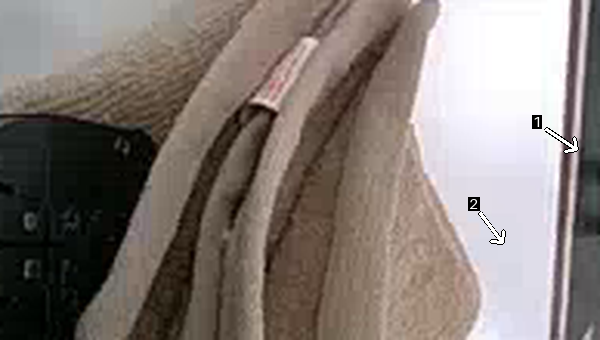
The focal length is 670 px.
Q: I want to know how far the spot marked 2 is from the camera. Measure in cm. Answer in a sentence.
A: The picture puts the spot marked 2 at a depth of 43.1 cm.
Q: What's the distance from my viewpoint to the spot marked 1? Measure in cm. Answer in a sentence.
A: Relative to the camera, the spot marked 1 sits at a depth of 307.6 cm.
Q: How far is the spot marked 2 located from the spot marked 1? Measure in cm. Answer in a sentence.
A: The direct distance between the spot marked 2 and the spot marked 1 works out to 290.5 cm.
